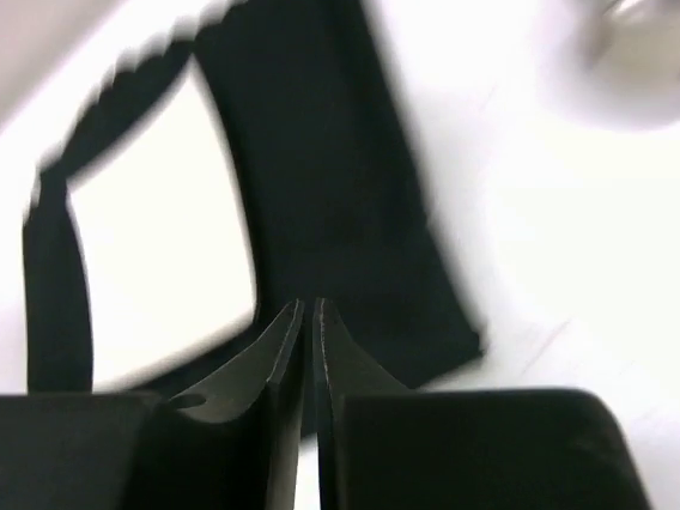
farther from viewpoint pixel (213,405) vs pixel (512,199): pixel (512,199)
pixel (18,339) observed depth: 53.3 cm
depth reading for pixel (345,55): 35.9 cm
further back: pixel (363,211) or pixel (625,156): pixel (363,211)
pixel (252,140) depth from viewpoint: 38.8 cm
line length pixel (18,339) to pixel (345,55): 48.4 cm
